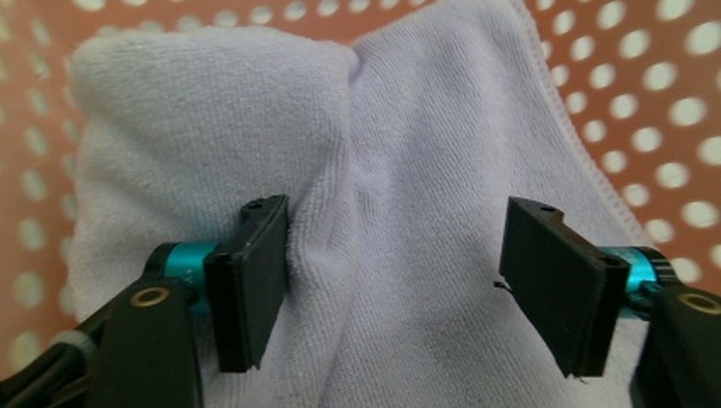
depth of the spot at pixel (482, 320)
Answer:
About 120 mm.
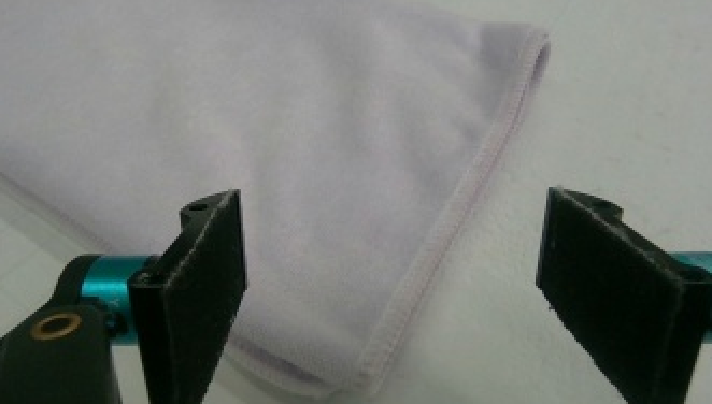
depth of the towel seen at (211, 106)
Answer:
About 221 mm.
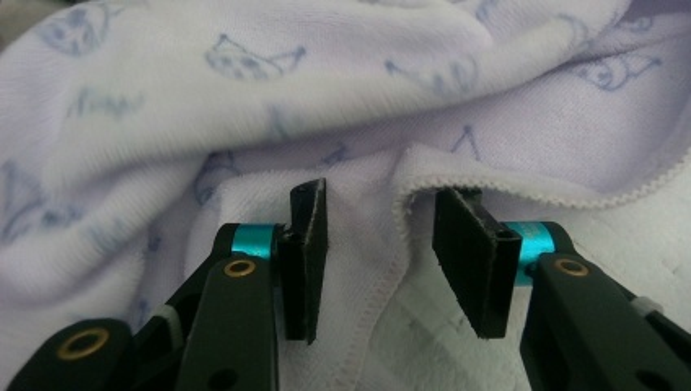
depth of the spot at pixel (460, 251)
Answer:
About 91 mm.
